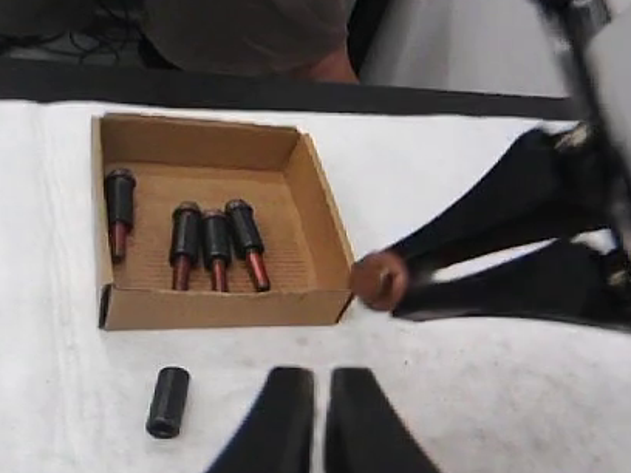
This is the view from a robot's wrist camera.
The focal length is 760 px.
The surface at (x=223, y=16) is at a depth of 99.5 cm.
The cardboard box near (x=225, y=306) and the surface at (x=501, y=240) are 24.3 cm apart.
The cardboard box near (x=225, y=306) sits 44.1 cm from the camera.
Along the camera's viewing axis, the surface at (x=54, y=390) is 39.8 cm out.
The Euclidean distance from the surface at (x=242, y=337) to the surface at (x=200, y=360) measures 3.1 cm.
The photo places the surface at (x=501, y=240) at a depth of 22.7 cm.
